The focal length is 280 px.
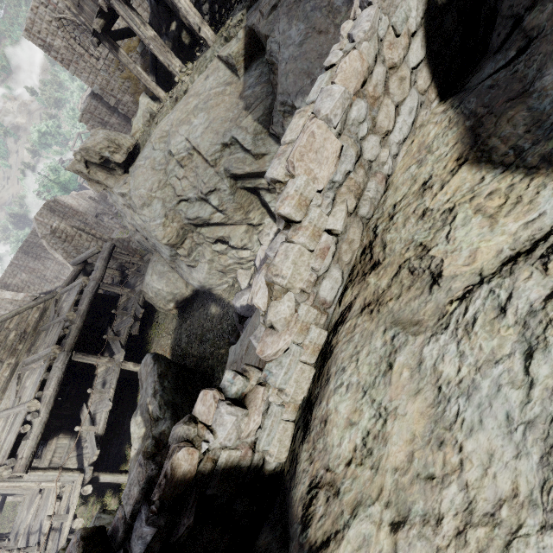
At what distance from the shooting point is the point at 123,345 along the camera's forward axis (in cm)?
1450

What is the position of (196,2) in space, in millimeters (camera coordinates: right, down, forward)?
(-3089, -10604, 10688)

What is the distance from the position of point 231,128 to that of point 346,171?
788 centimetres

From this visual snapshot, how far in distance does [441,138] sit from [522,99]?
38 cm

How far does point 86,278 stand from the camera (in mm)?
15102

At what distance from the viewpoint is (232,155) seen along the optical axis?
8.48 meters

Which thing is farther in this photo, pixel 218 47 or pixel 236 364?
pixel 218 47

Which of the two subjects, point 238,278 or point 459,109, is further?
point 238,278

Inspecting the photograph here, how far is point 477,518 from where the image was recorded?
928 mm

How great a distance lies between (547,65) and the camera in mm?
1427

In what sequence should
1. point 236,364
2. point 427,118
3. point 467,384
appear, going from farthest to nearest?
point 236,364 → point 427,118 → point 467,384

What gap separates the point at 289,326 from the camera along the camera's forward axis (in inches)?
56.3

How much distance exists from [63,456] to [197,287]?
9695 mm

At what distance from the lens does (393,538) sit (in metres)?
1.03

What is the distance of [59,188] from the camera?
60719 mm

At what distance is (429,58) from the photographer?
181 centimetres

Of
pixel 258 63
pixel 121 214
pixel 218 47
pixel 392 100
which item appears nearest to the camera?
pixel 392 100

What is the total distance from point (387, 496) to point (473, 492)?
0.30 metres

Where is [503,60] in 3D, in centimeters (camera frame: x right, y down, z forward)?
(138, -131, 168)

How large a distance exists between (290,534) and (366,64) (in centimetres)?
239

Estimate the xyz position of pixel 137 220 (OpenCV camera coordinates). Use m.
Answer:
(-6.49, -2.61, 12.94)

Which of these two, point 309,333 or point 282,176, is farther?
point 309,333

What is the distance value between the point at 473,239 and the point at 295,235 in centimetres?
82
